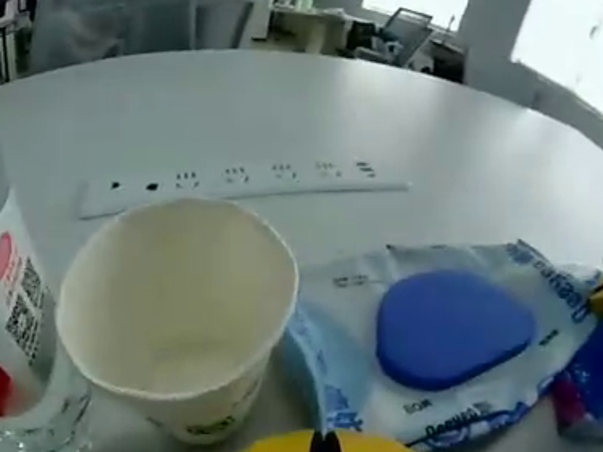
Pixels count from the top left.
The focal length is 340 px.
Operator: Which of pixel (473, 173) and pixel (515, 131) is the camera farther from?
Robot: pixel (515, 131)
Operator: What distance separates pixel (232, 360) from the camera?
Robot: about 13.5 cm
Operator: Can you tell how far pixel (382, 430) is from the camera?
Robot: about 11.6 cm
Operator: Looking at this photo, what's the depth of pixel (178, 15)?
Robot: about 73.1 cm
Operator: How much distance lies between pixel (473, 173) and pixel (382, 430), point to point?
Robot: about 30.2 cm
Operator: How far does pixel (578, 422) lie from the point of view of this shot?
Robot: about 12.8 cm
